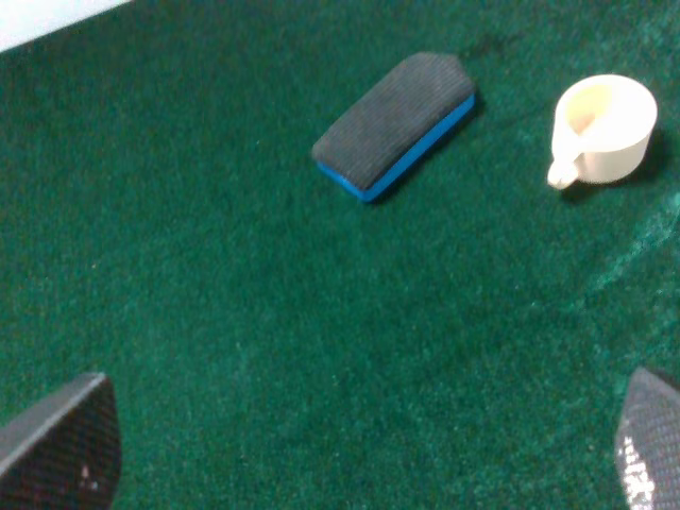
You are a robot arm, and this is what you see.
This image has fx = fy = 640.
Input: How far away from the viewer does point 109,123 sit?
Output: 0.518 m.
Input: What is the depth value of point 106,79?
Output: 0.546 m.
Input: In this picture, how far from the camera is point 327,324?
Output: 0.394 m.
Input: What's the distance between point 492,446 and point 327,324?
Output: 0.117 m.
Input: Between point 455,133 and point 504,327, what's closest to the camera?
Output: Point 504,327.
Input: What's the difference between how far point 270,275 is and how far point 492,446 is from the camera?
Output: 0.077 m.
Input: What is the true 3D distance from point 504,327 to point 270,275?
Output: 0.150 m.
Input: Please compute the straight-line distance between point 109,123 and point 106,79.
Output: 0.053 m.
